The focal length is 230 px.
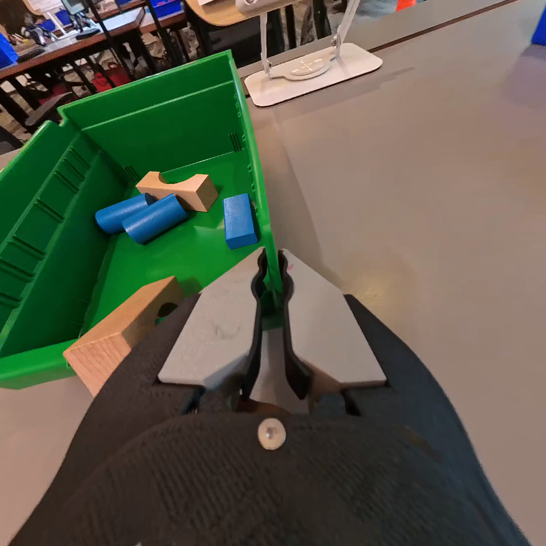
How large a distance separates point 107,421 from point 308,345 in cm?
5.5

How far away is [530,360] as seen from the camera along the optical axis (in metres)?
0.136

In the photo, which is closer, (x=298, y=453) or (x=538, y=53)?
(x=298, y=453)

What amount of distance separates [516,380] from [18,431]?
344 mm

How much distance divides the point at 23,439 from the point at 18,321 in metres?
0.089

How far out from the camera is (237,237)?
0.714 ft

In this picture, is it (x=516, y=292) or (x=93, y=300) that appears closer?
(x=516, y=292)

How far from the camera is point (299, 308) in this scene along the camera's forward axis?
0.290 ft

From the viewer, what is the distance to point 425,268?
0.180 m

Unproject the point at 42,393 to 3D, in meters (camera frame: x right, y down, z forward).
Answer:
(-0.189, 0.099, 0.192)

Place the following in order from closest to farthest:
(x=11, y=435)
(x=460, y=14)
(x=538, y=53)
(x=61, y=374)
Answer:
(x=61, y=374)
(x=11, y=435)
(x=538, y=53)
(x=460, y=14)

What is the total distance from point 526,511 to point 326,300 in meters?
0.139

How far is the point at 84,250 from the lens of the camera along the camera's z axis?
0.241 meters

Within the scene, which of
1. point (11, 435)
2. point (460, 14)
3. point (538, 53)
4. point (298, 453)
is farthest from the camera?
point (460, 14)

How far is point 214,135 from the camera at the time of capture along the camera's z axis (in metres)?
0.310

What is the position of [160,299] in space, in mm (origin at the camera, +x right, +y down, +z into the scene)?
(-76, 18, 156)

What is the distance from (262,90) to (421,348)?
48.6cm

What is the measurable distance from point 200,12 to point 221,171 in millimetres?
188

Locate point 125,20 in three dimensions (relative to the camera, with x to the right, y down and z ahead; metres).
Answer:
(-1.017, -1.743, 1.601)

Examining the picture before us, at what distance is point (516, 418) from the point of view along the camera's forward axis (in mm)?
124

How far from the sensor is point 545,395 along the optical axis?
4.98 inches

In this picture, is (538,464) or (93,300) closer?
(538,464)

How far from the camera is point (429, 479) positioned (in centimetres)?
4.4
